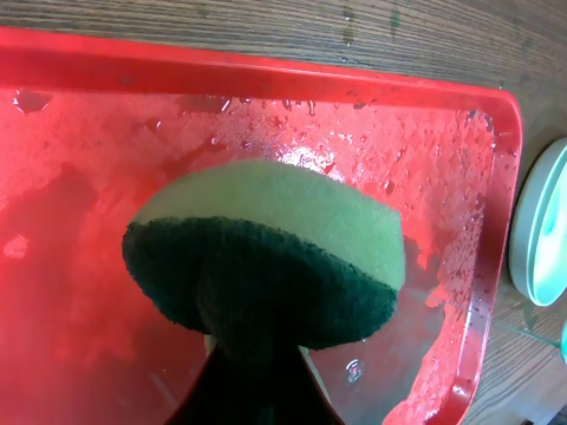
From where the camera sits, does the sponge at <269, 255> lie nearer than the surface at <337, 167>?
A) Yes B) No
A

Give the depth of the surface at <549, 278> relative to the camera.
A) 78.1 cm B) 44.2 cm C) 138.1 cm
B

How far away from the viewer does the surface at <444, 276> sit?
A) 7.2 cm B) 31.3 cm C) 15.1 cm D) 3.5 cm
B

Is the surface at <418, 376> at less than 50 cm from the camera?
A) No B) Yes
B

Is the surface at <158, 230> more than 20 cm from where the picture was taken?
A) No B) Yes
A

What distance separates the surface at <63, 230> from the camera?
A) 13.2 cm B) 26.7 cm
A

